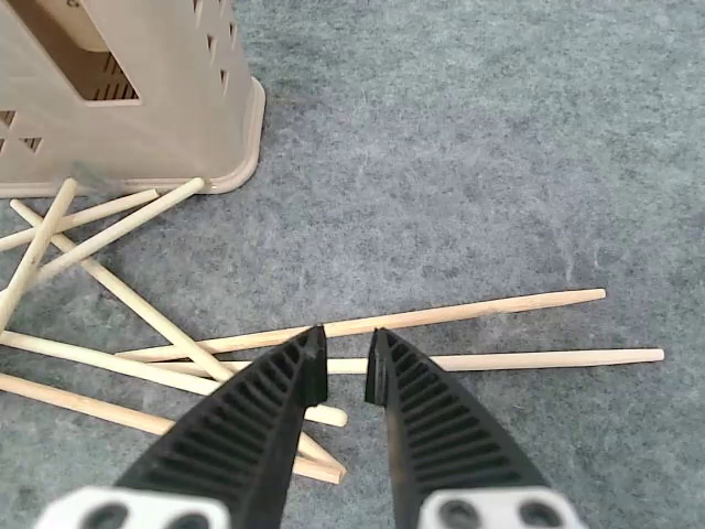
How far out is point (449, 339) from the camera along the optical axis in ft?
0.614

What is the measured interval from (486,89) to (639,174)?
0.079 meters

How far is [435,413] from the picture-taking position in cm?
10.2

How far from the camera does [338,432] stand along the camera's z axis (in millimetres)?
175

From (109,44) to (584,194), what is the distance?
0.184 meters

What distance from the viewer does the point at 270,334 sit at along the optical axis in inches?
7.50

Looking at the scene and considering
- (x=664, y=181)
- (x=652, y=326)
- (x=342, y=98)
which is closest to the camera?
(x=652, y=326)

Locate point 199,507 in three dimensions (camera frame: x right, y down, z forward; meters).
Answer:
(-0.024, 0.035, 0.072)

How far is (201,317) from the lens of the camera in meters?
0.199

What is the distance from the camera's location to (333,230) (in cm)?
21.2

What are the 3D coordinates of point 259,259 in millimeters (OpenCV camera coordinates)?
(-44, -3, 208)

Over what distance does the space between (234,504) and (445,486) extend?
3.4cm

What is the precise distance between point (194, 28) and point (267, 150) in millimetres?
72

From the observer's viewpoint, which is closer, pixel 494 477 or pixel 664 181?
pixel 494 477

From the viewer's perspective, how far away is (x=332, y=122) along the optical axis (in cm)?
23.8

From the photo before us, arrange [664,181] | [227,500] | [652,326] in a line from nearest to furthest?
1. [227,500]
2. [652,326]
3. [664,181]

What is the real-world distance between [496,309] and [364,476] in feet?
0.253

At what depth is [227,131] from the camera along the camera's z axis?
20.5 cm

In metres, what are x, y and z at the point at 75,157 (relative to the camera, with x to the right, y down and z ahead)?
(-0.119, -0.045, 0.207)

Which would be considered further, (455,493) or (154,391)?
(154,391)

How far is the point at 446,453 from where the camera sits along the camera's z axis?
0.299 ft
